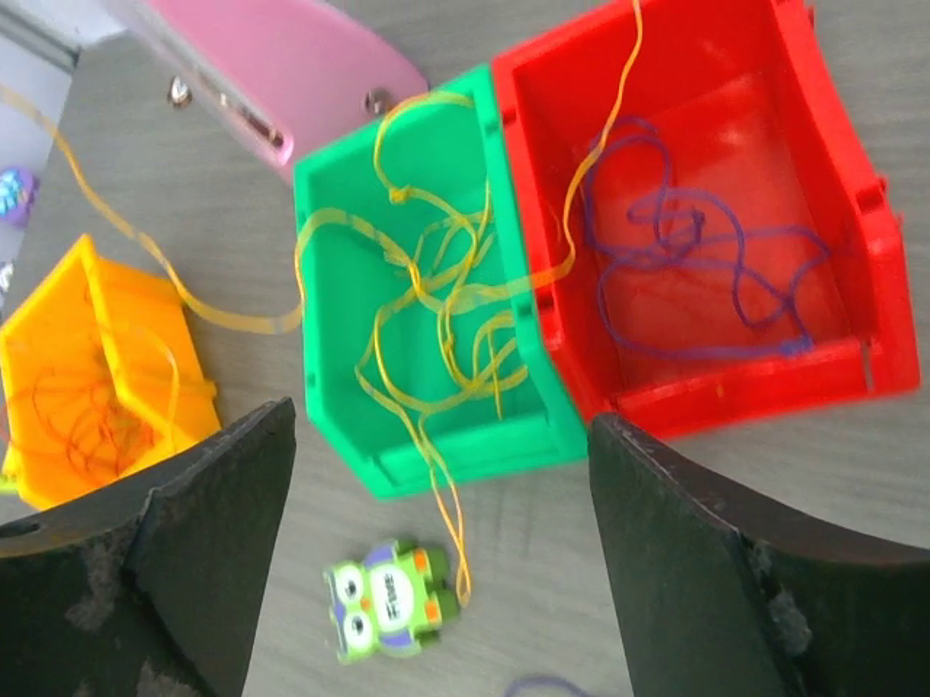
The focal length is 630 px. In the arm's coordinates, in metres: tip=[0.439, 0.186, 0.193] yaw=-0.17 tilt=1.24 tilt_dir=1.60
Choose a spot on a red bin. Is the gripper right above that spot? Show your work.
Red bin: at (731, 93)
Going straight down, the gripper lands at: (630, 484)
Offset right in the picture ≈ 0.068 m
Offset up in the picture ≈ 0.185 m
Picture right, in the arm's axes = (cos(yaw), sin(yaw)) = (cos(-0.17), sin(-0.17)) = (0.986, -0.169)
Picture up, in the arm's axes = (-sin(yaw), cos(yaw)) = (0.169, 0.986)
Move = offset right * picture right + offset up * picture up = 0.068 * (0.986, -0.169) + 0.185 * (0.169, 0.986) = (0.098, 0.171) m
Target = tip + move = (0.439, 0.186) + (0.098, 0.171) = (0.537, 0.357) m
Distance to move = sqrt(0.098^2 + 0.171^2) = 0.197 m
Lined up (within 0.02 m)? 0.197 >= 0.02, so no
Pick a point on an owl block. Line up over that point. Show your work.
Owl block: at (394, 598)
Going straight down, the gripper lands at: (630, 484)
Offset right in the picture ≈ -0.121 m
Offset up in the picture ≈ -0.054 m
Picture right, in the arm's axes = (cos(yaw), sin(yaw)) = (cos(-0.17), sin(-0.17)) = (0.986, -0.169)
Picture up, in the arm's axes = (-sin(yaw), cos(yaw)) = (0.169, 0.986)
Move = offset right * picture right + offset up * picture up = -0.121 * (0.986, -0.169) + (-0.054) * (0.169, 0.986) = (-0.128, -0.033) m
Target = tip + move = (0.439, 0.186) + (-0.128, -0.033) = (0.311, 0.153) m
Distance to move = sqrt((-0.128)^2 + (-0.033)^2) = 0.132 m
Lined up to begin with (within 0.02 m)? 0.132 >= 0.02, so no
